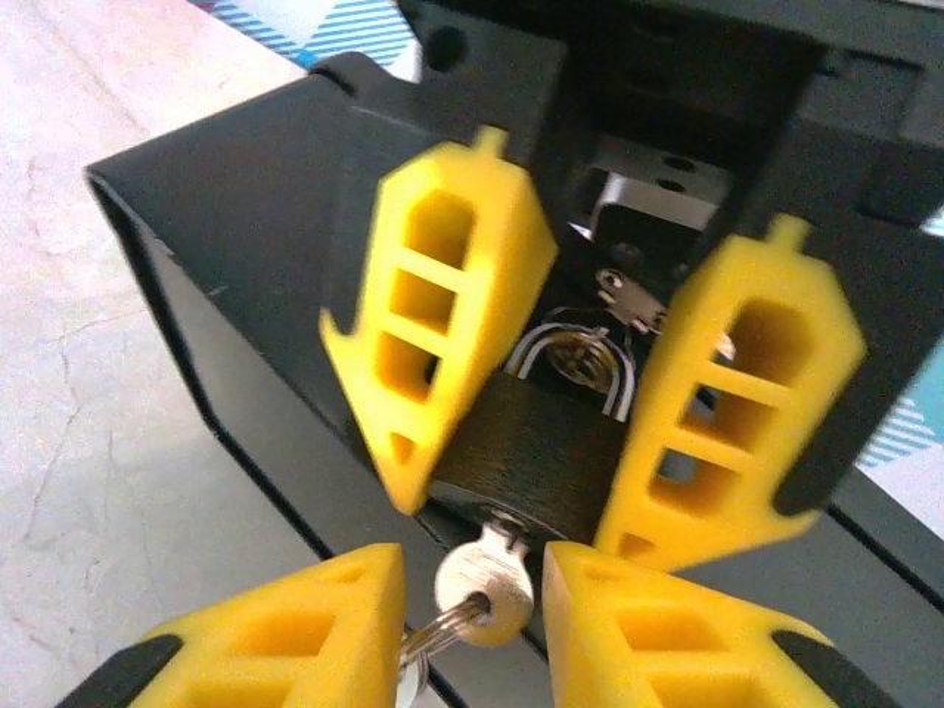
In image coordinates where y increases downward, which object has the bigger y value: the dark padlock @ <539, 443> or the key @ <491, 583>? the key
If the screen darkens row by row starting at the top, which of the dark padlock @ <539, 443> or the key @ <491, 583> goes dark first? the dark padlock
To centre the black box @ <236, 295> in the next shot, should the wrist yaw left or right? left
